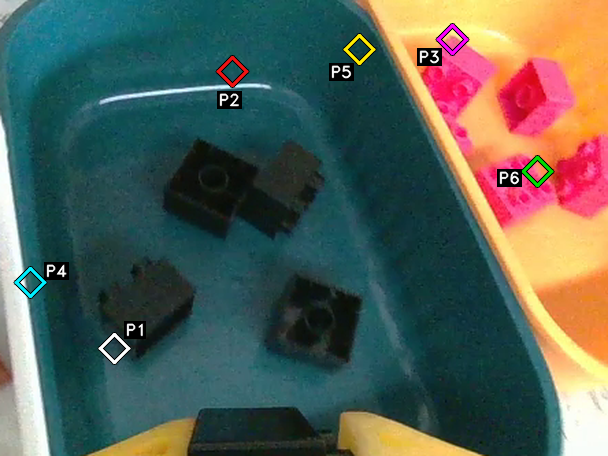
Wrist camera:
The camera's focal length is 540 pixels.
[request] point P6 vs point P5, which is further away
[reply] point P6
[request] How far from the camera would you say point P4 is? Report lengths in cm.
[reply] 15.5 centimetres
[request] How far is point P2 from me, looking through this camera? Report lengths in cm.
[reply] 27.8 centimetres
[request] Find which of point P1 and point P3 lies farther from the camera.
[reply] point P3
